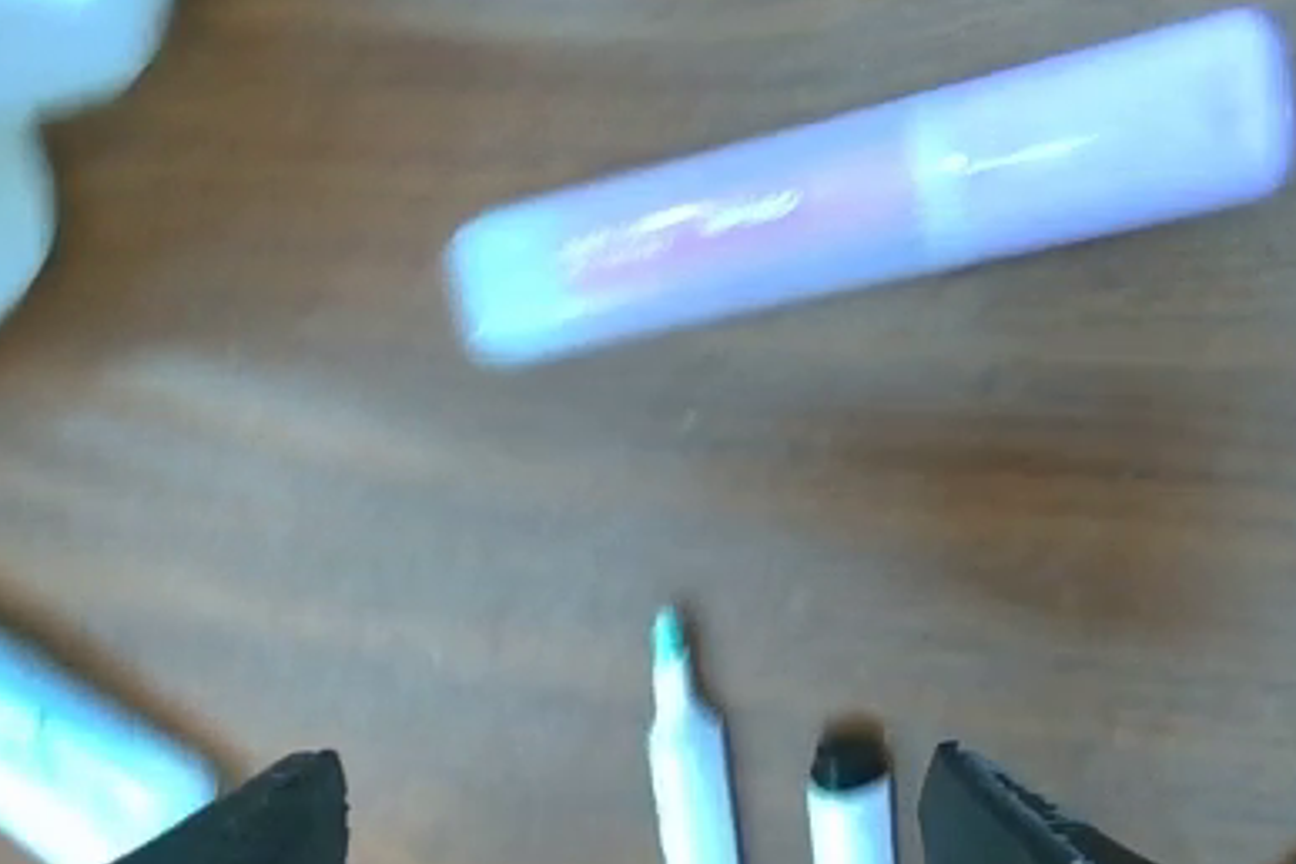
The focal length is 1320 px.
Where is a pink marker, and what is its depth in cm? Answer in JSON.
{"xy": [1146, 128], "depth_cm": 16.4}
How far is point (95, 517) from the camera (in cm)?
25.6
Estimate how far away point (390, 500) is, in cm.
23.4
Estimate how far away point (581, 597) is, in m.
0.228
